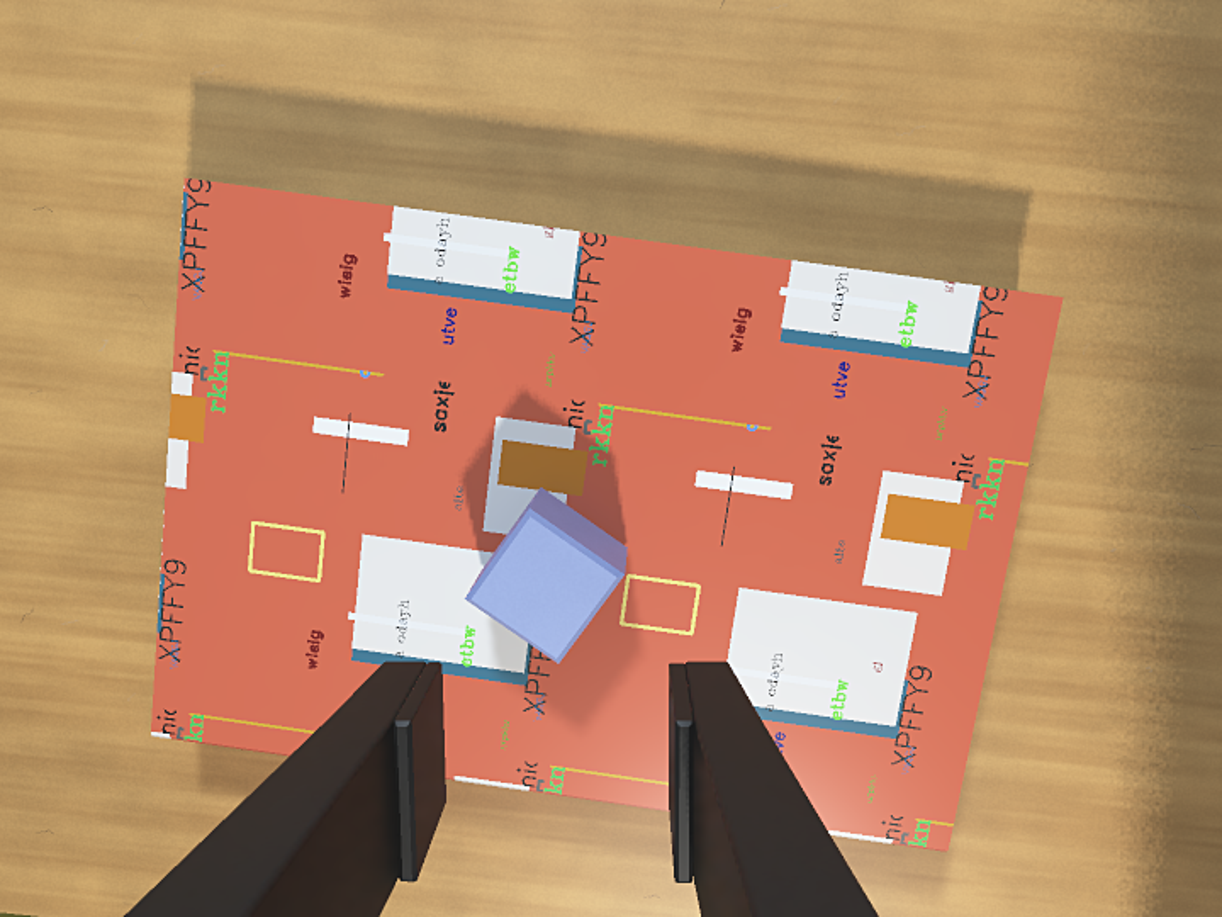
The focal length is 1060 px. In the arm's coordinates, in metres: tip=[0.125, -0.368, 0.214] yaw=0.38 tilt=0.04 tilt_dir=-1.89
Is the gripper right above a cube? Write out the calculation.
Cube: pixel (549, 576)
Spot straight below the gripper: (607, 497)
Offset right in the picture ≈ -0.013 m
Offset up in the picture ≈ -0.013 m
Picture right, in the arm's axes = (cos(yaw), sin(yaw)) = (cos(0.38), sin(0.38)) = (0.929, 0.371)
Picture up, in the arm's axes = (-sin(yaw), cos(yaw)) = (-0.371, 0.929)
Move = offset right × picture right + offset up × picture up = -0.013 × (0.929, 0.371) + (-0.013) × (-0.371, 0.929) = (-0.007, -0.017) m
Goal = tip + move = (0.125, -0.368) + (-0.007, -0.017) = (0.118, -0.385) m
Length of the move = √((-0.007)² + (-0.017)²) = 0.018 m
Lined up (within 0.02 m)? 0.018 < 0.02, so yes
